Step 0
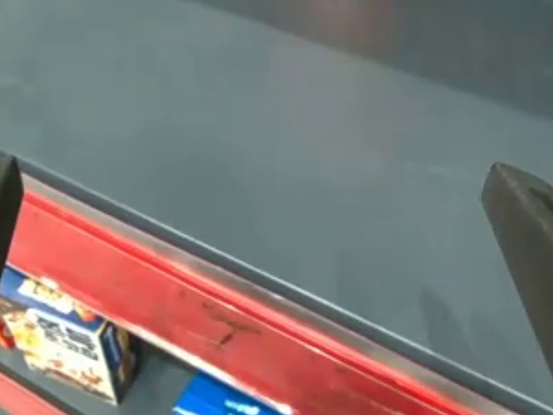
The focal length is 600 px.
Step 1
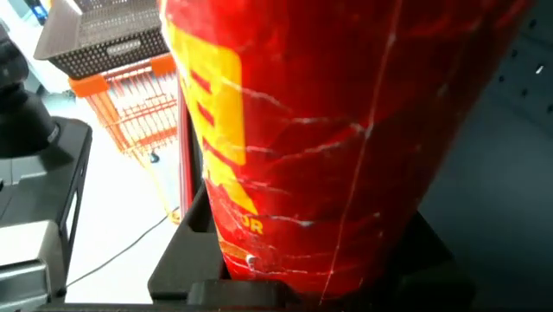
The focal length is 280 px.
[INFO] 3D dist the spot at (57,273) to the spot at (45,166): 7 in
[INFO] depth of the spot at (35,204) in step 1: 15 in
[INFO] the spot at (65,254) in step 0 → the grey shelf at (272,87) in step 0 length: 5 in
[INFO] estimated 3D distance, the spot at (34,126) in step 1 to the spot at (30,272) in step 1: 8 in
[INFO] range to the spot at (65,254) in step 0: 11 in
